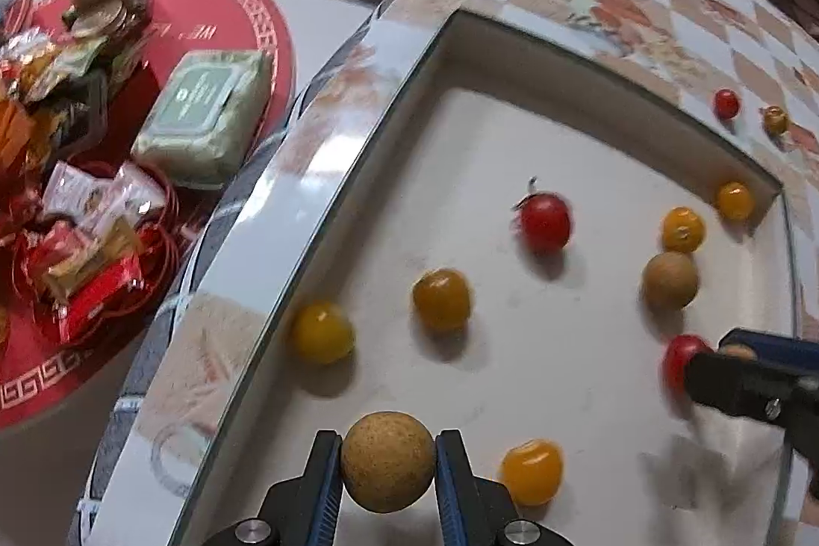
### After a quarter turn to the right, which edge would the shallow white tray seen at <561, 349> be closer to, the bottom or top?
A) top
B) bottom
B

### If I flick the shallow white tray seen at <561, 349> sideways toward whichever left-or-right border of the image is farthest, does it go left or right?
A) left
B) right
A

